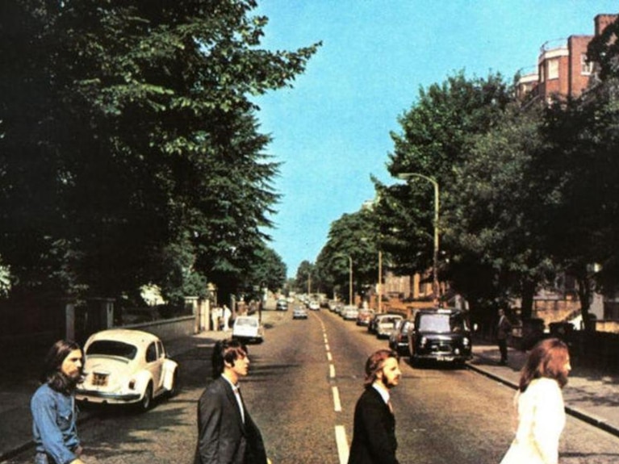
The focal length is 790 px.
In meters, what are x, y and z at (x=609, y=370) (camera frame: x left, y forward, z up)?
(-9.84, 25.65, -4.55)

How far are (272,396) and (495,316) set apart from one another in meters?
31.6

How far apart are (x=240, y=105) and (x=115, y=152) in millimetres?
3482

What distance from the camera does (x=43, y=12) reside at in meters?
14.9

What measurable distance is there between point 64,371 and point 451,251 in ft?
131

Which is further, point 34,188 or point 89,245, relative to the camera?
point 89,245

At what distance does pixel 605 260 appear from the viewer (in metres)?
22.7

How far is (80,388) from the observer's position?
1626 cm

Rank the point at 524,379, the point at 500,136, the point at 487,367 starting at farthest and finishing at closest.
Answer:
1. the point at 500,136
2. the point at 487,367
3. the point at 524,379

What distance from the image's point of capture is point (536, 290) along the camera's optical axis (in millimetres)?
46275

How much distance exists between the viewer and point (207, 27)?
19.2 m

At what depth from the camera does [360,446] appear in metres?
5.44

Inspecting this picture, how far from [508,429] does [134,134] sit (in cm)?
1075

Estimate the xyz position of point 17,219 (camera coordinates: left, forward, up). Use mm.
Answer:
(6893, 18683, 305)

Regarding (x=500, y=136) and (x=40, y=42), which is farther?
(x=500, y=136)

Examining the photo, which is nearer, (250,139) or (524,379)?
(524,379)

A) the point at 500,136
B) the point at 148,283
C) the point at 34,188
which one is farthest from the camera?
the point at 148,283

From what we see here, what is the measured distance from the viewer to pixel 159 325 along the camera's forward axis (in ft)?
135

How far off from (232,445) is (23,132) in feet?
39.9

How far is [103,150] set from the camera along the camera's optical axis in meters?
18.7

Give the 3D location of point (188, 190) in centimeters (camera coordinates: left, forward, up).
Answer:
(366, 2385, 124)

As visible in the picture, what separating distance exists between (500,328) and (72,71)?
17.8 metres

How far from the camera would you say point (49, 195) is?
18.3 metres
